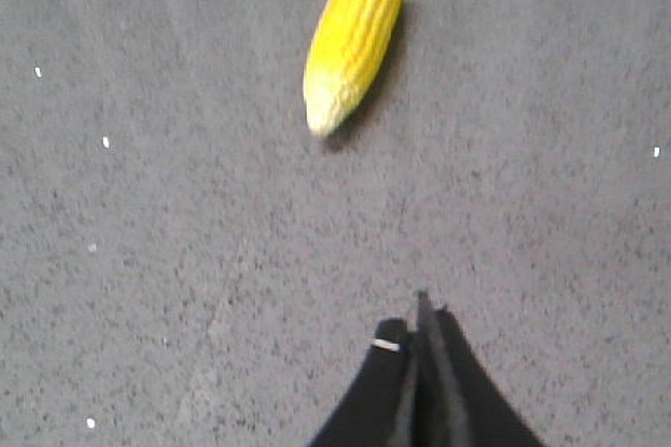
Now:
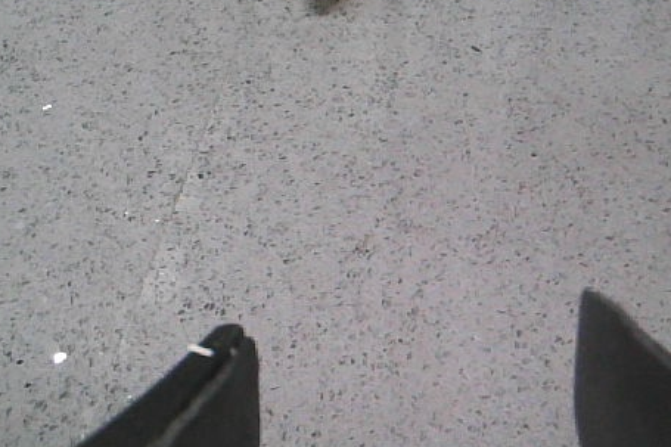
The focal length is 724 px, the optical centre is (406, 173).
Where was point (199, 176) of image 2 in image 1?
[230, 302]
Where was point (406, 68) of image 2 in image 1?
[413, 195]
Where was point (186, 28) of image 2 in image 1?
[216, 171]
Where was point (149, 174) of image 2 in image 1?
[184, 303]
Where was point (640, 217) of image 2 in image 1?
[636, 319]
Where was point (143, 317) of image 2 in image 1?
[181, 436]
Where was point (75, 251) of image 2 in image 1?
[118, 377]
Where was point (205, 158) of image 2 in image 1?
[235, 286]
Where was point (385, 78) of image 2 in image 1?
[395, 205]
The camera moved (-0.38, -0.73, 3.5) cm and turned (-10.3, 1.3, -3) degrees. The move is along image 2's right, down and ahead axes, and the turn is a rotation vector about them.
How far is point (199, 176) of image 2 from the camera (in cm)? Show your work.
In image 1: (230, 302)
Lens distortion: small
Corrected for the turn = (230, 302) rotated by (10.3, -1.3, 3) degrees = (212, 161)
Disparity in y = 161 - 176 = -15 px
Pixels from centre = 161 - 173 = -12 px
Depth = (focal length · move down - pixels from centre · move ahead) / disparity = (724 · (-0.73) - (-12) · 3.5) / (-15) = (-528.52 - (-42)) / (-15) = -486.52 / (-15) = 32.4 cm
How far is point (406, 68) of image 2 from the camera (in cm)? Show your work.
In image 1: (413, 195)
Lens distortion: small
Corrected for the turn = (413, 195) rotated by (10.3, -1.3, 3) degrees = (399, 64)
Disparity in x = 399 - 406 = -7 px, too small to triangulate
Estimated depth ≈ 36.6 cm
